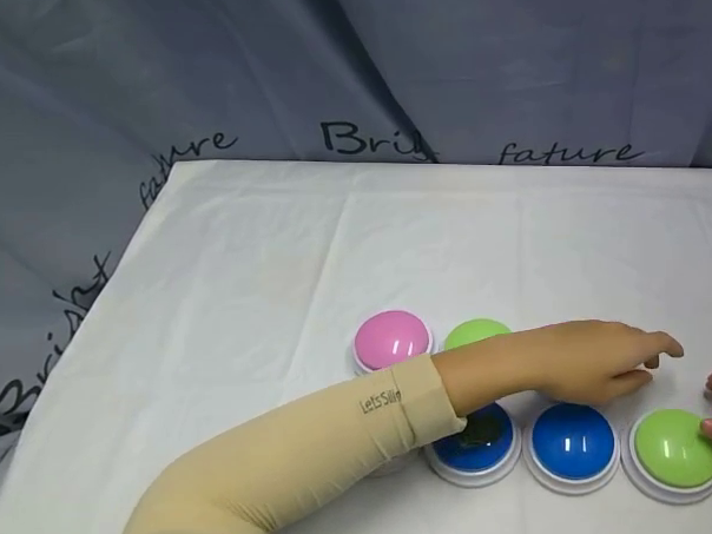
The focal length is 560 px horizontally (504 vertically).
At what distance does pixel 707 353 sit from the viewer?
49.6cm

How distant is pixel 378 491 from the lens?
0.510m

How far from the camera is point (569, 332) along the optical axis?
0.431m

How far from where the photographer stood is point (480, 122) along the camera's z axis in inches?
26.66

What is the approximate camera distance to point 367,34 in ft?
1.946

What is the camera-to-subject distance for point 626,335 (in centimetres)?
42.6

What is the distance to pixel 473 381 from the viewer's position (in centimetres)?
39.3

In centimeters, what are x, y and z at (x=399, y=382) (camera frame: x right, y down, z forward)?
(3.1, 8.9, 39.6)

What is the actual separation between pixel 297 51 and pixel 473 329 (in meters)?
0.394

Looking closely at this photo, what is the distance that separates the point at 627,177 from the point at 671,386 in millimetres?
326

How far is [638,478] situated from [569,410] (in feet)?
0.278

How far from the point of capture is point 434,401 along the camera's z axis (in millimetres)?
388

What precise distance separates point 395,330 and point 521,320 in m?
0.130

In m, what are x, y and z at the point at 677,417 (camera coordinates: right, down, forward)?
(0.277, 0.148, 0.444)

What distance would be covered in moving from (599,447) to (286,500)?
270 mm

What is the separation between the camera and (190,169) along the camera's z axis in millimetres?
833

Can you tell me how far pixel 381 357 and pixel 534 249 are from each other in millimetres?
222

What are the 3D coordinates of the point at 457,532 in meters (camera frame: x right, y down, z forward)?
(0.084, 0.245, 0.467)

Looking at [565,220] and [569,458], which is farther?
[565,220]
